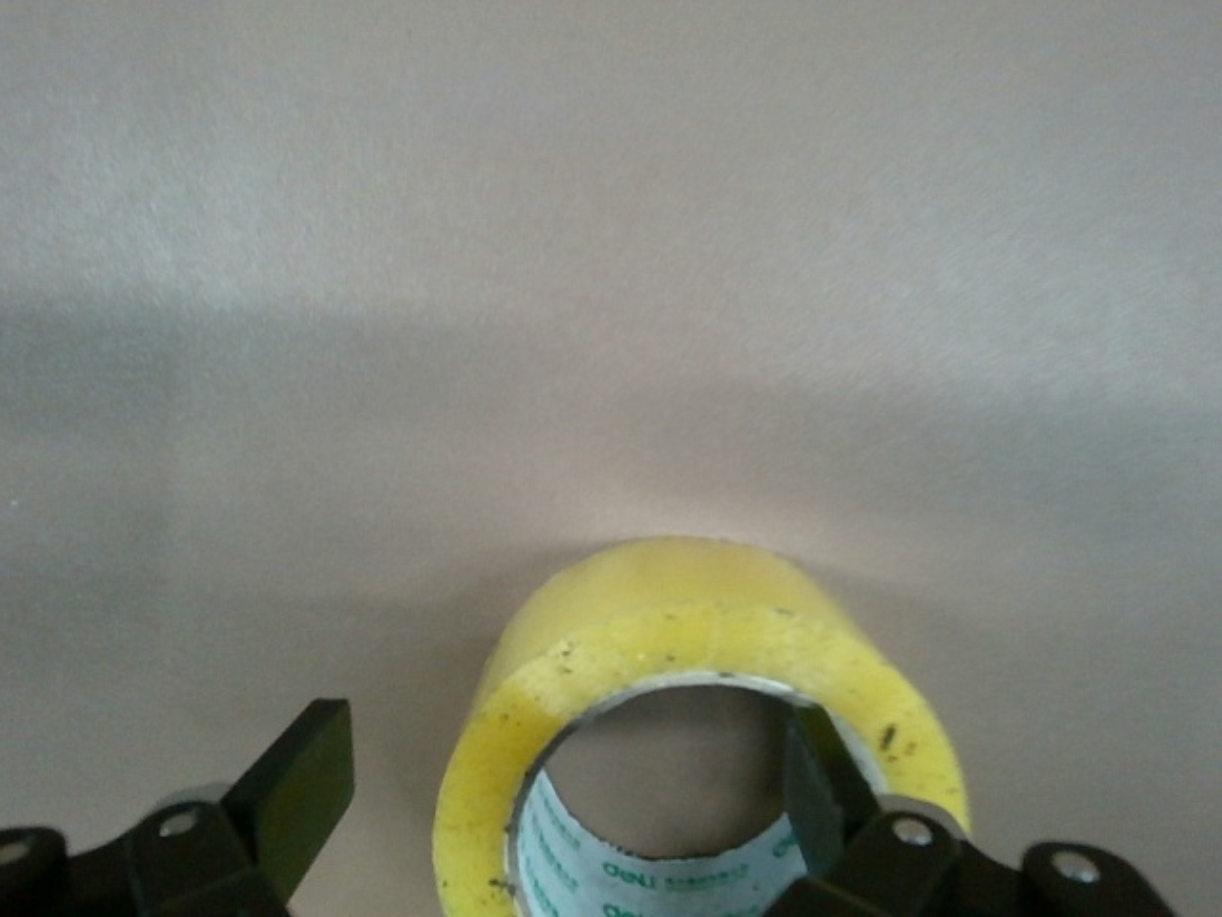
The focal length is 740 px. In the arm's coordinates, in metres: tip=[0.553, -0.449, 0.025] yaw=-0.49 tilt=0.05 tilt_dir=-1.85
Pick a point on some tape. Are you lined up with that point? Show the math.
Tape: at (659, 612)
Spot straight below the gripper: (576, 689)
Offset right in the picture ≈ 0.019 m
Offset up in the picture ≈ 0.039 m
Picture right, in the arm's axes = (cos(yaw), sin(yaw)) = (cos(-0.49), sin(-0.49)) = (0.882, -0.471)
Picture up, in the arm's axes = (-sin(yaw), cos(yaw)) = (0.471, 0.882)
Move = offset right × picture right + offset up × picture up = 0.019 × (0.882, -0.471) + 0.039 × (0.471, 0.882) = (0.035, 0.025) m
New position = tip + move = (0.553, -0.449) + (0.035, 0.025) = (0.588, -0.424) m
Distance to move = √(0.035² + 0.025²) = 0.043 m
Lined up (within 0.02 m)? 0.043 ≥ 0.02, so no
